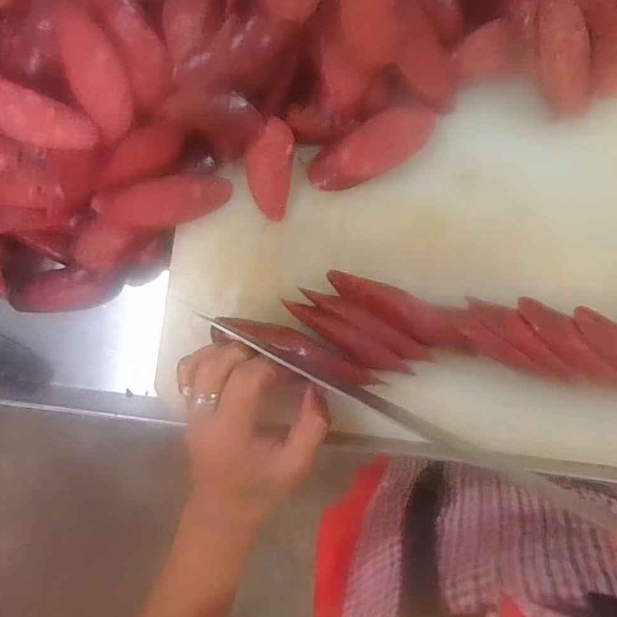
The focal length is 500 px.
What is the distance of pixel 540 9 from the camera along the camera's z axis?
0.305 meters

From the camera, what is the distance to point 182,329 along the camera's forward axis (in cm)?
38.9

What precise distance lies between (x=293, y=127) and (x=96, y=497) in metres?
1.330

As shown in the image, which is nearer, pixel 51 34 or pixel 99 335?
pixel 51 34

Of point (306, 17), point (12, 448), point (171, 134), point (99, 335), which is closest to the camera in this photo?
point (306, 17)

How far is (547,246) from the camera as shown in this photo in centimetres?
33.4

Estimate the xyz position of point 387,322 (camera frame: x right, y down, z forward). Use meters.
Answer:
(0.053, 0.008, 0.326)

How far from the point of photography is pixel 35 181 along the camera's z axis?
387 mm

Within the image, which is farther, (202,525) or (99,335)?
(99,335)

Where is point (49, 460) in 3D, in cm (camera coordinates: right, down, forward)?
(-66.3, 38.3, 139.7)

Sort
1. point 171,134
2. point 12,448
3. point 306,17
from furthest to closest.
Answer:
point 12,448
point 171,134
point 306,17

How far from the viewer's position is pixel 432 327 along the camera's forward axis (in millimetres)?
320

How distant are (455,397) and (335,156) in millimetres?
188

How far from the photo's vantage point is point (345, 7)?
0.309 metres

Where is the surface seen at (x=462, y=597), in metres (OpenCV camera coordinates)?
(0.096, 0.176, 0.319)

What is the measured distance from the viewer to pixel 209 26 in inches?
13.17

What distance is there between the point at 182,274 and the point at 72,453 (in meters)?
1.190

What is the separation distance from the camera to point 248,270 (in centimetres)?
37.9

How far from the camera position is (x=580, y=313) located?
1.014 feet

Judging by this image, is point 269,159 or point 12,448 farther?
point 12,448

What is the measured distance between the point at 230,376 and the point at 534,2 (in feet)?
1.041

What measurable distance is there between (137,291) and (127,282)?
11 millimetres

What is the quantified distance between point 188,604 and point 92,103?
331 mm
